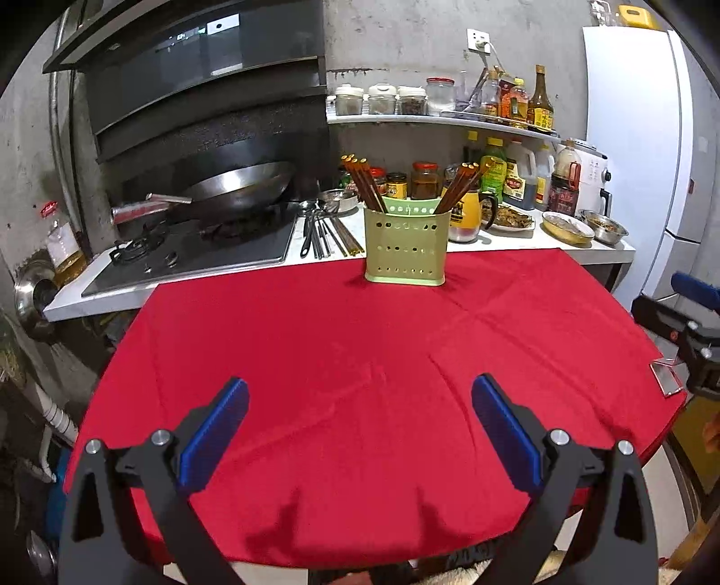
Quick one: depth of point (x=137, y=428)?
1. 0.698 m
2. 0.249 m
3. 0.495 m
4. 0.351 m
2.
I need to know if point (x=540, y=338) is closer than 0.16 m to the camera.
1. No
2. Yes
1.
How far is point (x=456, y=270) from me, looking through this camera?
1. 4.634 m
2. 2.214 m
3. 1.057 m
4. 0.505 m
4.
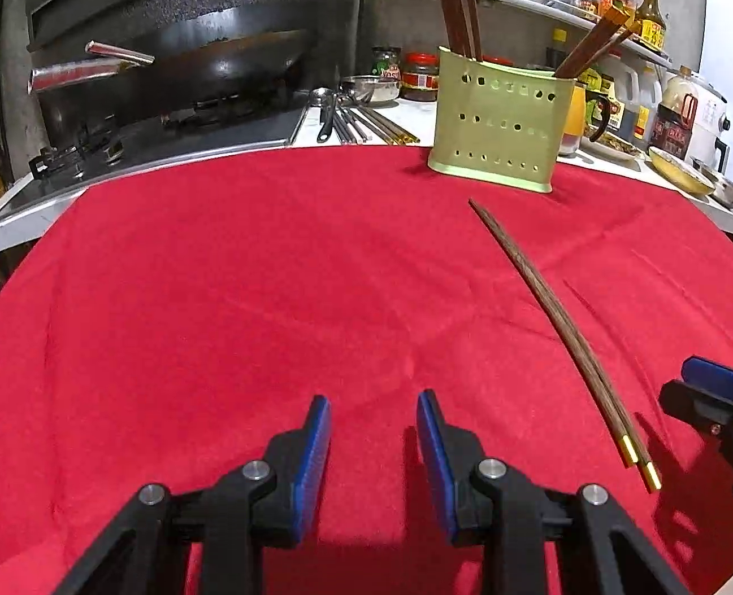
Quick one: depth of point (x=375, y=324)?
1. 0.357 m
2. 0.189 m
2.
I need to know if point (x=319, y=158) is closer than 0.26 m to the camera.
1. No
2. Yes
1.
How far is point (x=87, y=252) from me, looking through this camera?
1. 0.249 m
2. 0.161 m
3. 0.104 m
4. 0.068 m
1.
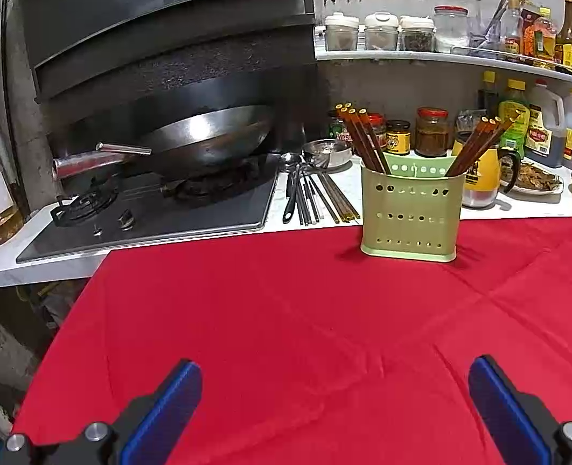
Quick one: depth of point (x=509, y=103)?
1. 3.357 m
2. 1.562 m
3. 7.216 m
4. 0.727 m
4.
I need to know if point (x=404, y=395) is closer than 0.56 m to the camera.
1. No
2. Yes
2.
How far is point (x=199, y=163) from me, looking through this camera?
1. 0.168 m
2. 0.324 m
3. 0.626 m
3.
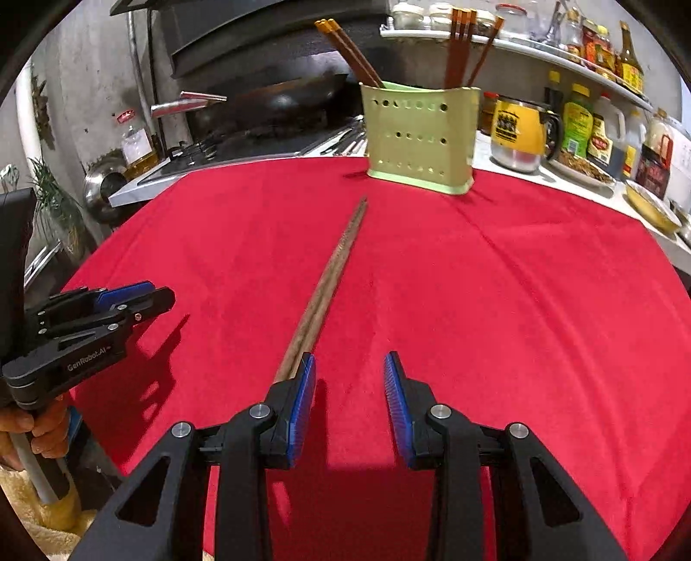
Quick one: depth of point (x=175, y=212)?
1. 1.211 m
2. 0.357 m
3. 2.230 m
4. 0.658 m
2.
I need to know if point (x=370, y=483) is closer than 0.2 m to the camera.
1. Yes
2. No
1.
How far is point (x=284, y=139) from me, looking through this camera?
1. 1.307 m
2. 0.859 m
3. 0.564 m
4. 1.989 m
3.
